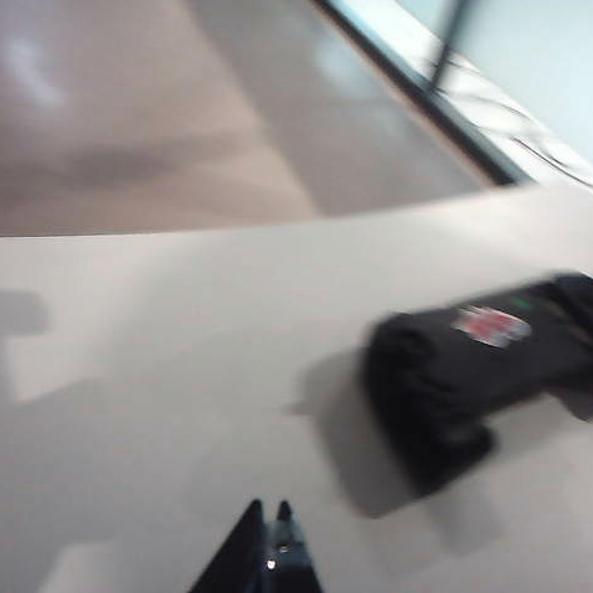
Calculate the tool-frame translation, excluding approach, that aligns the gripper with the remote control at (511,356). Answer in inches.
right 5.4 inches, down 5.6 inches
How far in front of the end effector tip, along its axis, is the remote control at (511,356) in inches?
10.0 inches
